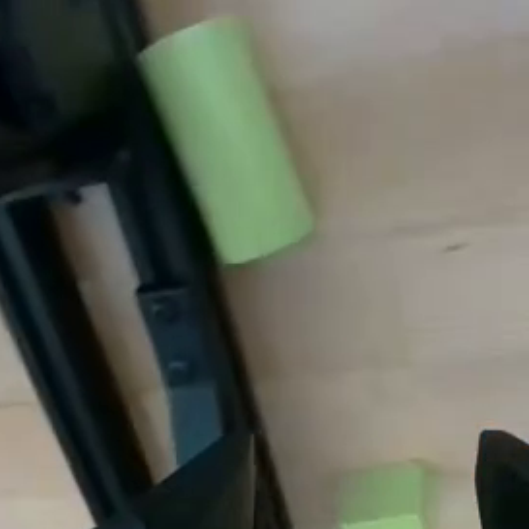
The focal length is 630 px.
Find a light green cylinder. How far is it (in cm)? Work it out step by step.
Location: (200, 74)
Edges: (178, 159), (276, 124)
Apparent size = √((276 - 178)² + (159 - 124)²) = 104 px
True size ≈ 2.9 cm
Depth = focal length · true size / apparent size = 630 · 2.9 / 104 = 17.6 cm
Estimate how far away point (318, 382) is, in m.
0.226
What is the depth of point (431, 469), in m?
0.234
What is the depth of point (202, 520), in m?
0.072
